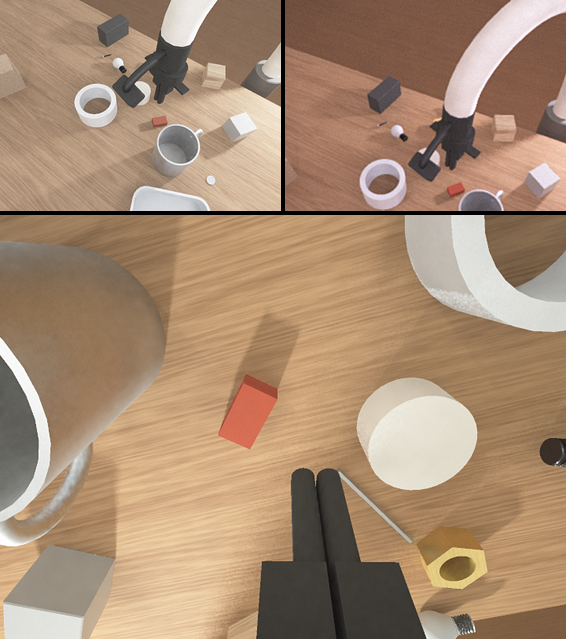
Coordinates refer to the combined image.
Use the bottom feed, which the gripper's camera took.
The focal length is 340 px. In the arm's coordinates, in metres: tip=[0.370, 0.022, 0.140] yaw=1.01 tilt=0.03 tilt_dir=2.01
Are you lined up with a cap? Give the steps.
Cap: pixel (415, 433)
Spot straight below the gripper: (307, 438)
Offset right in the image ≈ 0.053 m
Offset up in the image ≈ 0.019 m
Image right, in the arm's axes = (cos(yaw), sin(yaw)) = (cos(1.01), sin(1.01)) = (0.532, 0.847)
Image up, in the arm's axes = (-sin(yaw), cos(yaw)) = (-0.847, 0.532)
Move = offset right * image right + offset up * image up = 0.053 * (0.532, 0.847) + 0.019 * (-0.847, 0.532) = (0.012, 0.055) m
New position = tip + move = (0.370, 0.022) + (0.012, 0.055) = (0.382, 0.077) m
Length of the move = sqrt(0.012^2 + 0.055^2) = 0.056 m
Lined up (within 0.02 m)? 0.056 >= 0.02, so no
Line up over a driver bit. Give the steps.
Driver bit: pixel (374, 505)
Spot straight below the gripper: (307, 438)
Offset right in the image ≈ 0.047 m
Offset up in the image ≈ -0.050 m
Image right, in the arm's axes = (cos(yaw), sin(yaw)) = (cos(1.01), sin(1.01)) = (0.532, 0.847)
Image up, in the arm's axes = (-sin(yaw), cos(yaw)) = (-0.847, 0.532)
Move = offset right * image right + offset up * image up = 0.047 * (0.532, 0.847) + (-0.050) * (-0.847, 0.532) = (0.067, 0.013) m
New position = tip + move = (0.370, 0.022) + (0.067, 0.013) = (0.437, 0.035) m
Length of the move = sqrt(0.067^2 + 0.013^2) = 0.068 m
Lined up to begin with (within 0.02 m)? 0.068 >= 0.02, so no
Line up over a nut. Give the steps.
Nut: pixel (449, 547)
Spot straight below the gripper: (307, 438)
Offset right in the image ≈ 0.097 m
Offset up in the image ≈ -0.073 m
Image right, in the arm's axes = (cos(yaw), sin(yaw)) = (cos(1.01), sin(1.01)) = (0.532, 0.847)
Image up, in the arm's axes = (-sin(yaw), cos(yaw)) = (-0.847, 0.532)
Move = offset right * image right + offset up * image up = 0.097 * (0.532, 0.847) + (-0.073) * (-0.847, 0.532) = (0.113, 0.043) m
New position = tip + move = (0.370, 0.022) + (0.113, 0.043) = (0.483, 0.065) m
Length of the move = sqrt(0.113^2 + 0.043^2) = 0.121 m
Lined up to begin with (within 0.02 m)? 0.121 >= 0.02, so no
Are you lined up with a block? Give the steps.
Block: pixel (249, 412)
Spot straight below the gripper: (307, 438)
Offset right in the image ≈ -0.035 m
Offset up in the image ≈ 0.025 m
Image right, in the arm's axes = (cos(yaw), sin(yaw)) = (cos(1.01), sin(1.01)) = (0.532, 0.847)
Image up, in the arm's axes = (-sin(yaw), cos(yaw)) = (-0.847, 0.532)
Move = offset right * image right + offset up * image up = -0.035 * (0.532, 0.847) + 0.025 * (-0.847, 0.532) = (-0.040, -0.016) m
New position = tip + move = (0.370, 0.022) + (-0.040, -0.016) = (0.330, 0.006) m
Length of the move = sqrt((-0.040)^2 + (-0.016)^2) = 0.043 m
Lined up (within 0.02 m)? 0.043 >= 0.02, so no
